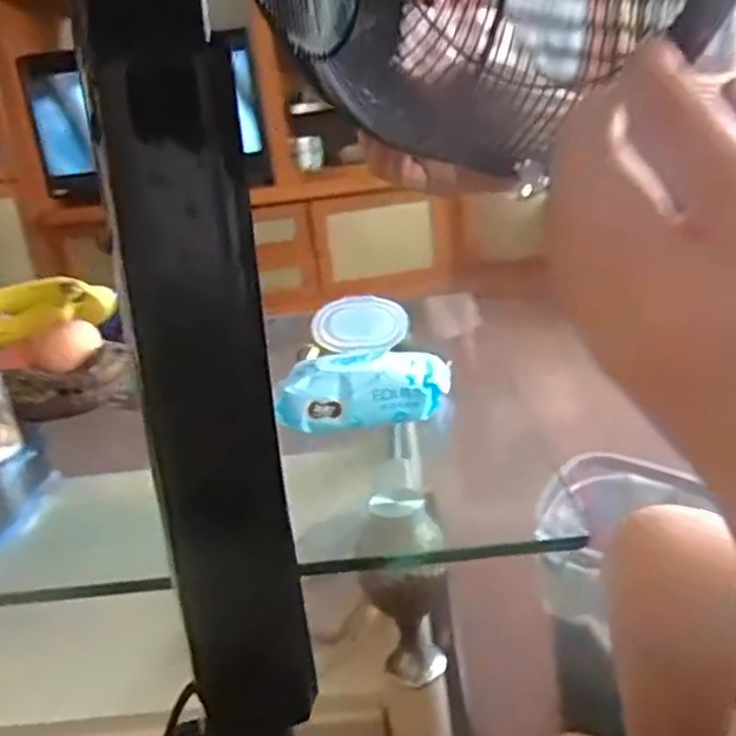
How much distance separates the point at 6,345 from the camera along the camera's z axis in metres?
0.92

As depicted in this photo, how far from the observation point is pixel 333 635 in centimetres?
76.4

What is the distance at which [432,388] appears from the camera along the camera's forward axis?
30.37 inches

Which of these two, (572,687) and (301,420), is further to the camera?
(572,687)

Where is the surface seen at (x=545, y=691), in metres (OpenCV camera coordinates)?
(0.232, 0.424, 0.956)

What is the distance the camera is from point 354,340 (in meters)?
0.84

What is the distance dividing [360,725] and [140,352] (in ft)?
1.97

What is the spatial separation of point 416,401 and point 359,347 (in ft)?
0.36

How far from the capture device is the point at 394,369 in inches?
31.83

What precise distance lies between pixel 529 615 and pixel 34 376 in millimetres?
715

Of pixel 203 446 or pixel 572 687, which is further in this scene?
pixel 572 687

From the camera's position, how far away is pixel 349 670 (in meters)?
0.74

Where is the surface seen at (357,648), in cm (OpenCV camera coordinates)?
(-1.0, 29.3, 76.3)

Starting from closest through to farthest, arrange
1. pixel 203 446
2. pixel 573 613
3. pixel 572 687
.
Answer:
1. pixel 203 446
2. pixel 573 613
3. pixel 572 687

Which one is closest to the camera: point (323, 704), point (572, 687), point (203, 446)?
point (203, 446)

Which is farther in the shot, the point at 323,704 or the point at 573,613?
the point at 573,613

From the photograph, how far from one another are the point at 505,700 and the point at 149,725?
0.45m

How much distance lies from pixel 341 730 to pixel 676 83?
2.382ft

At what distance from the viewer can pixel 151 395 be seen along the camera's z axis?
0.918 ft

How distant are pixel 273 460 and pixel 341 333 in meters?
0.54

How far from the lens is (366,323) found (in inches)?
32.30

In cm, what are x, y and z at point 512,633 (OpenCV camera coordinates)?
(19.7, 36.2, 99.4)

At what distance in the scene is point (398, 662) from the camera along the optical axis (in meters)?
0.68
